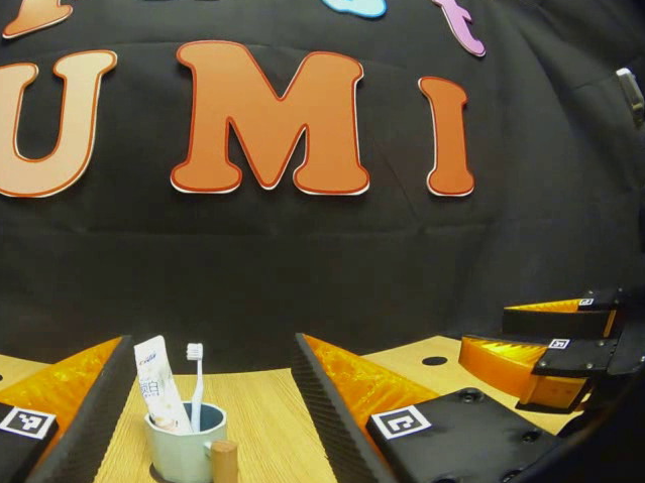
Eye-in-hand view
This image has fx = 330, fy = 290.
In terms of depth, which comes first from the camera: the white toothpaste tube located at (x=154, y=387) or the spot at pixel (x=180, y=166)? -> Looks like the white toothpaste tube located at (x=154, y=387).
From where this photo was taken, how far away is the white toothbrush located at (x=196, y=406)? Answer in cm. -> The camera is 28.5 cm from the white toothbrush located at (x=196, y=406).
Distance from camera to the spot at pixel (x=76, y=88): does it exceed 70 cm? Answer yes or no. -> No.
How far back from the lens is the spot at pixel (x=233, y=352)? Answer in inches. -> About 22.0 in.
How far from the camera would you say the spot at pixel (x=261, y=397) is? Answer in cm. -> Roughly 49.4 cm.
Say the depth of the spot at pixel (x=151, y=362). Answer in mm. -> Its depth is about 279 mm.
